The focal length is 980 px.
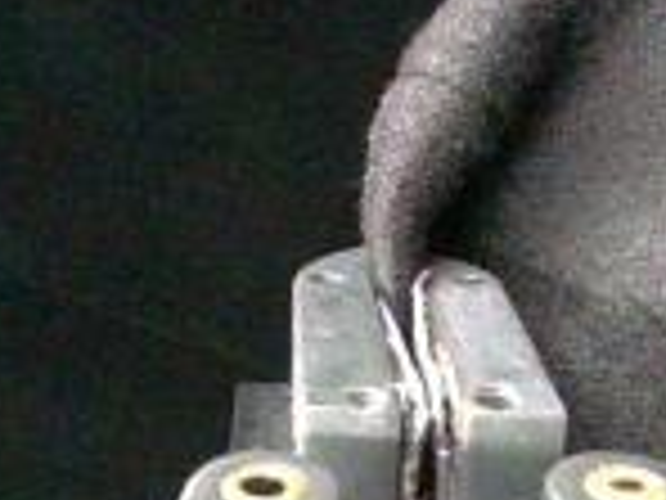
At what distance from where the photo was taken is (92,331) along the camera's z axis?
1249 mm

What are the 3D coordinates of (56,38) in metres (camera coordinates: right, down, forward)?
(-0.328, -0.250, 1.153)

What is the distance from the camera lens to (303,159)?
1.330 meters

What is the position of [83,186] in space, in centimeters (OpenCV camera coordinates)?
(-31.0, -7.8, 120.4)

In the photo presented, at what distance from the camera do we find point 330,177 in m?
1.354

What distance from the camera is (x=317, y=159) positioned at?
4.394 feet

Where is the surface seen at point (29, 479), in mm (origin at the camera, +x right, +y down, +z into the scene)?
(-395, 298, 1253)

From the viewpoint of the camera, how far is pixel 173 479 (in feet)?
4.405

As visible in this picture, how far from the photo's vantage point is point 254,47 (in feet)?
4.162

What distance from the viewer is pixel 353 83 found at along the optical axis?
4.402ft

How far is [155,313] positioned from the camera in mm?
1280

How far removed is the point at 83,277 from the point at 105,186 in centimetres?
11.8

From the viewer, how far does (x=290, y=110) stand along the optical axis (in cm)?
130.7

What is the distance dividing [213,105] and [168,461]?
1.598 feet
